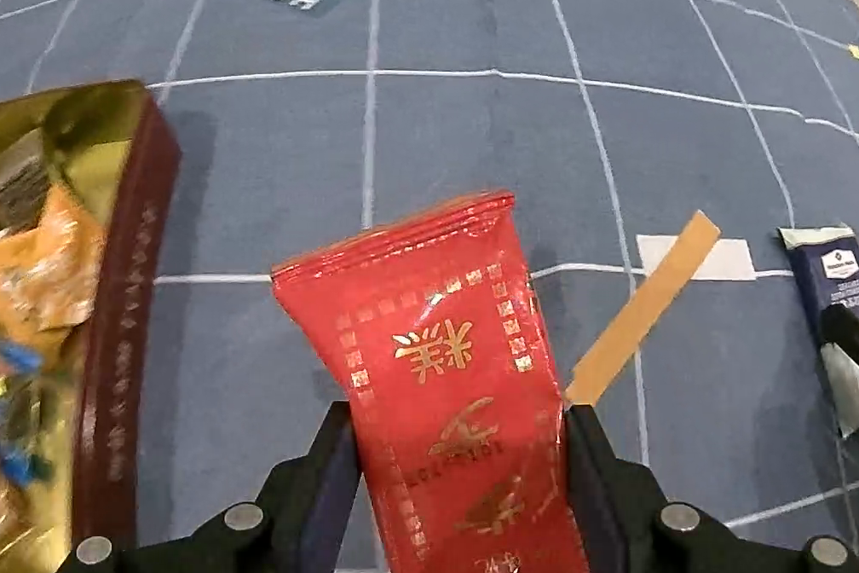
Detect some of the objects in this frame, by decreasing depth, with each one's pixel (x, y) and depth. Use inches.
1. white paper piece: [729, 259], 10.3 in
2. yellow strip: [621, 338], 9.2 in

